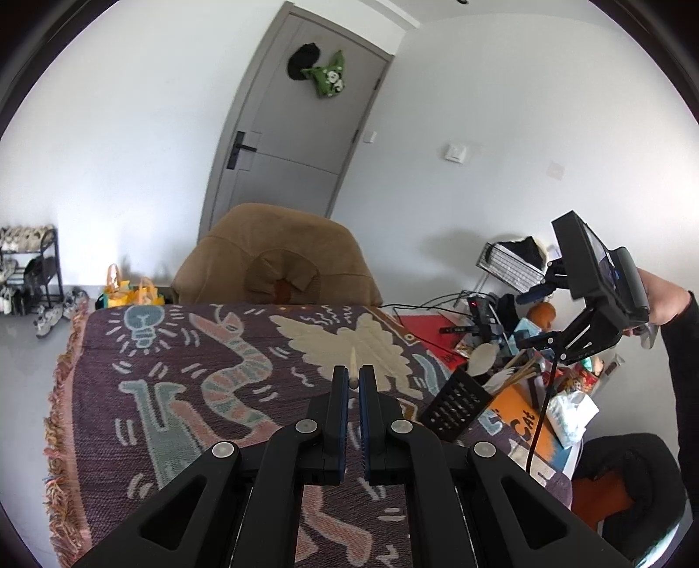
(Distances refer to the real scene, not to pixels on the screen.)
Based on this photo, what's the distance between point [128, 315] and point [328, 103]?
1652 mm
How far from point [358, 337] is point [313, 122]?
1487 mm
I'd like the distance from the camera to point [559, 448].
429 mm
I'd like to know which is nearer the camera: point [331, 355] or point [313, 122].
point [331, 355]
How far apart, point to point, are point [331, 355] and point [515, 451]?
404 mm
